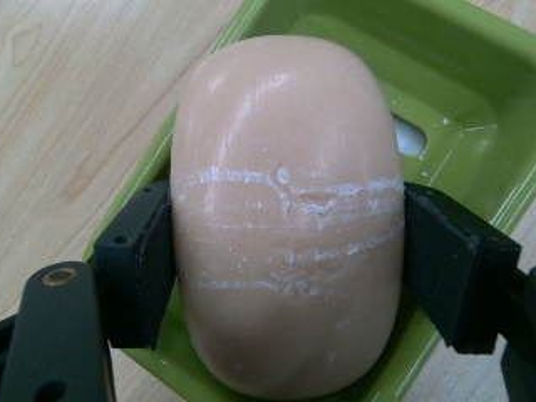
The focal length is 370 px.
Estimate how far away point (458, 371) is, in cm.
12.2
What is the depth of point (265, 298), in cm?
7.2
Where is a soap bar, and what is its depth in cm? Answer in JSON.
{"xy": [288, 210], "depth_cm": 7.0}
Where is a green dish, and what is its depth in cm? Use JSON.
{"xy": [531, 101], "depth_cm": 9.4}
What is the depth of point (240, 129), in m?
0.07
